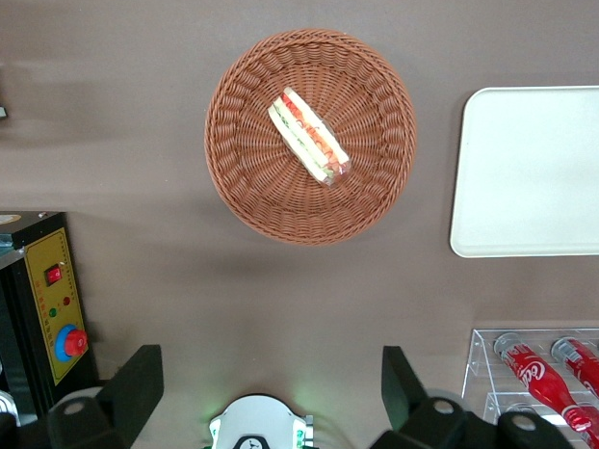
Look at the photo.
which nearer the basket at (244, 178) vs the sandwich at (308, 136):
sandwich
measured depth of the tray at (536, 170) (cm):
58.1
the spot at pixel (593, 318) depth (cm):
66.1
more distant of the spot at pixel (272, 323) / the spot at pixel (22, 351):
spot at pixel (272, 323)
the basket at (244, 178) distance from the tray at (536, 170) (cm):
45.8
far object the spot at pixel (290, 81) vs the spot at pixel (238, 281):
spot at pixel (238, 281)
